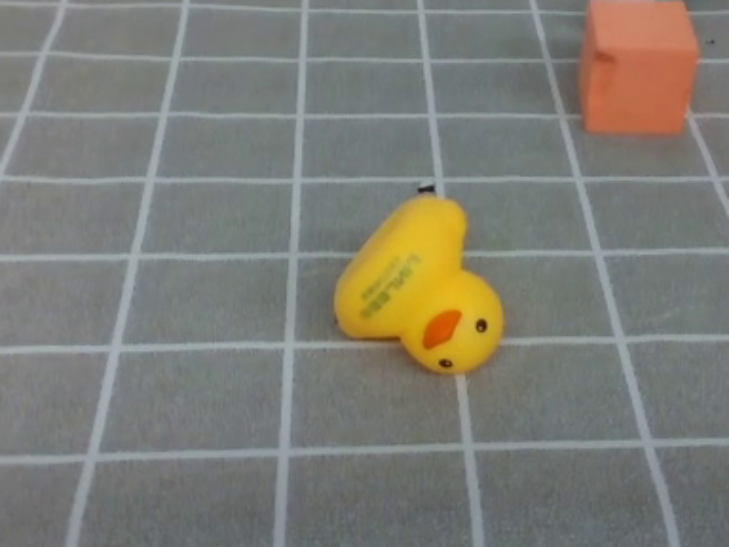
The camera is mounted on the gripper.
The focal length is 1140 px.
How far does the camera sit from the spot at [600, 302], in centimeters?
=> 35.8
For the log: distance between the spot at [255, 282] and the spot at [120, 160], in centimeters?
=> 8.3
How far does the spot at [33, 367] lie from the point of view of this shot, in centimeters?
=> 34.0
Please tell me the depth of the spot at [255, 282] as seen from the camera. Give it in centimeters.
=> 36.7
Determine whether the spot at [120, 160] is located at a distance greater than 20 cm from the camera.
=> yes
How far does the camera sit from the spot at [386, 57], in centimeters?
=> 46.9
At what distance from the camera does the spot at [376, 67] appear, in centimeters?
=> 46.4
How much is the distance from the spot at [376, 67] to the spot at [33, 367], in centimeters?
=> 19.4
